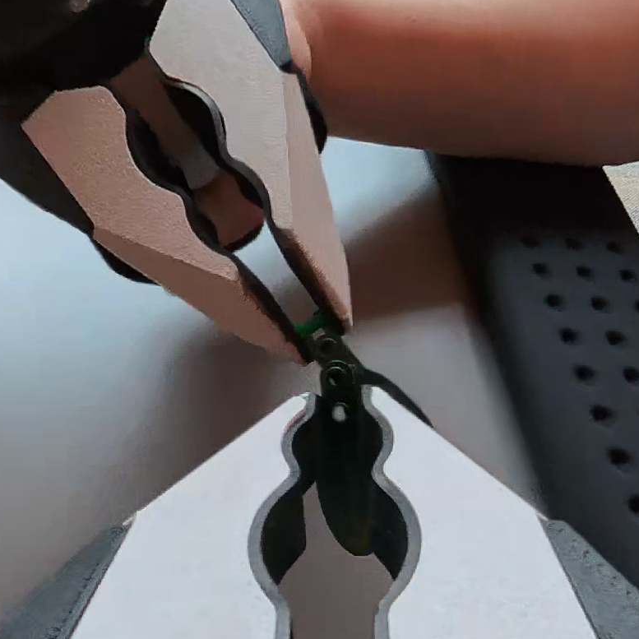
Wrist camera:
distance camera the surface at x=247, y=537 About 0.089 m.
What's the distance from my viewpoint to the surface at x=9, y=57? About 0.197 m.
Which one's further back, the surface at x=311, y=29 or the surface at x=362, y=184? The surface at x=362, y=184.
What's the distance to the surface at x=238, y=214 from the camera position? About 0.261 m.
For this image, determine the depth of the surface at x=297, y=507. About 0.101 m.
Estimate depth: the surface at x=317, y=187. About 0.172 m.
